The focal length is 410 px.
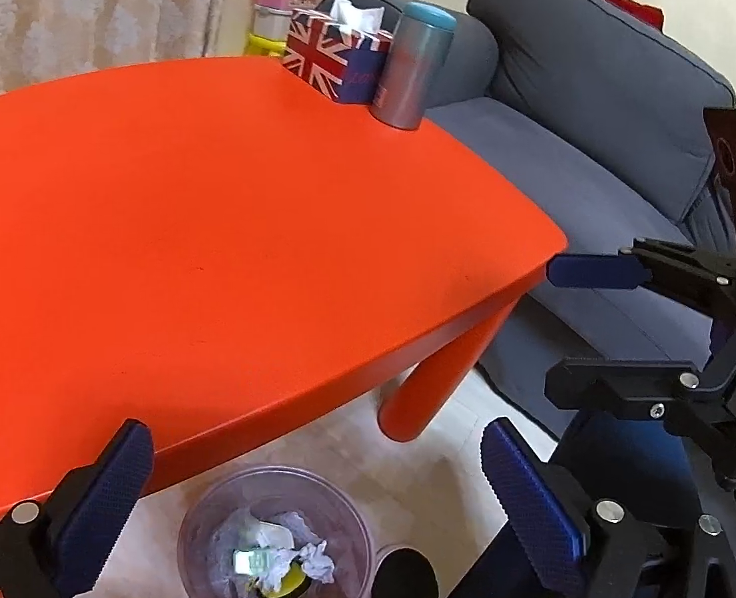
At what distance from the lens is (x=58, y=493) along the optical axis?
0.202 feet

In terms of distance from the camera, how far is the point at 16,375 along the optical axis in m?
0.147

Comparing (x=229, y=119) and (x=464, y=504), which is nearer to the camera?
(x=229, y=119)

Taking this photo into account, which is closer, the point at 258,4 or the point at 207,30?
the point at 207,30

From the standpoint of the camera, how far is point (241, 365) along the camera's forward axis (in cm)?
19.9

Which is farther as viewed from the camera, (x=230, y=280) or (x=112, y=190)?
(x=112, y=190)

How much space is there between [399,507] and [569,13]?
3.809 ft

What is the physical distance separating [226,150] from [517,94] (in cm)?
90.9

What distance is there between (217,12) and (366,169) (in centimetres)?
122.4

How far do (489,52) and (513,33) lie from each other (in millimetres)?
99

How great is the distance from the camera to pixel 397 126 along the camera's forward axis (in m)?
0.473

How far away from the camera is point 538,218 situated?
1.420 ft

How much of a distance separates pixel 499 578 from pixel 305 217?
347 mm

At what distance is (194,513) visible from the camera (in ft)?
1.237

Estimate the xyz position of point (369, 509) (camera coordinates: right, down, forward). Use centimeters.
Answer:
(1.0, 34.7, 61.5)

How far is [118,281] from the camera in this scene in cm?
20.7

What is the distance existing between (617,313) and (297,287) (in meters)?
0.557

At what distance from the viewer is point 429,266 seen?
0.992 ft

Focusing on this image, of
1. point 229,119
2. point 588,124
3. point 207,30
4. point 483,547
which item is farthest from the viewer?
point 207,30

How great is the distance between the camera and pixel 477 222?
14.76 inches

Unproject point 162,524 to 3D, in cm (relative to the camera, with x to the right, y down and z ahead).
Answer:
(-29.9, 33.9, 48.8)

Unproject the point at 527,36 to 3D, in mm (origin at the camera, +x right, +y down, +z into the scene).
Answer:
(431, -672, 841)

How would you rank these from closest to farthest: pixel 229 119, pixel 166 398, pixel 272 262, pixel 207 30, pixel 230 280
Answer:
pixel 166 398, pixel 230 280, pixel 272 262, pixel 229 119, pixel 207 30
